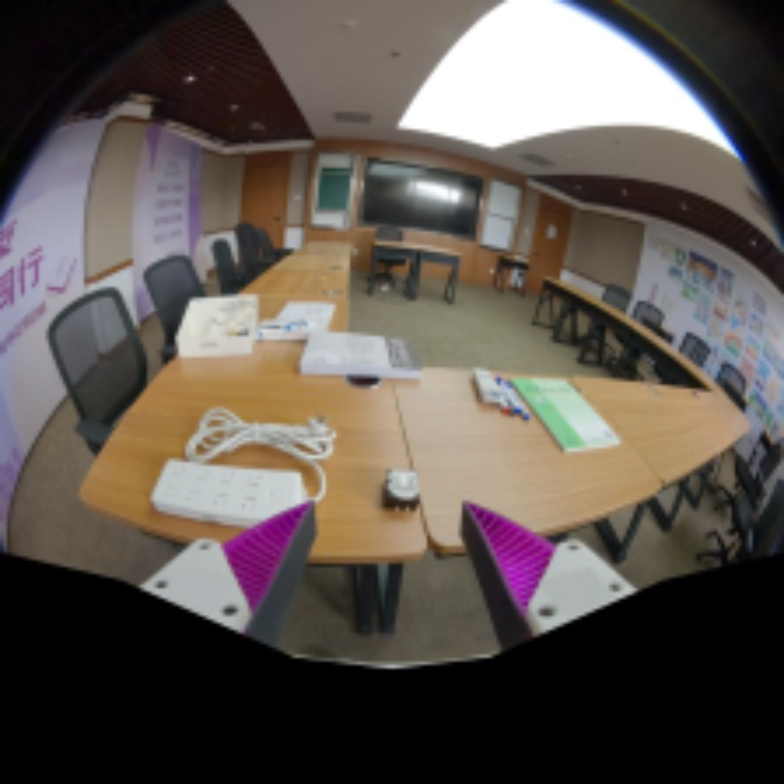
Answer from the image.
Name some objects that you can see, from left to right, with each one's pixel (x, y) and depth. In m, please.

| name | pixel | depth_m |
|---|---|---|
| black mesh chair | [173, 281] | 1.241 |
| white power strip | [218, 495] | 0.341 |
| white box | [229, 323] | 0.726 |
| black mesh chair | [229, 278] | 1.821 |
| black mesh chair | [253, 260] | 2.340 |
| wooden door | [264, 197] | 4.451 |
| black mesh chair | [271, 250] | 2.898 |
| thick white book | [323, 351] | 0.737 |
| black mesh chair | [390, 257] | 3.852 |
| large black display screen | [397, 194] | 4.734 |
| whiteboard | [498, 232] | 5.327 |
| whiteboard | [502, 201] | 4.969 |
| wooden door | [547, 250] | 5.665 |
| green book | [558, 404] | 0.701 |
| black mesh chair | [614, 295] | 3.563 |
| black mesh chair | [645, 313] | 3.007 |

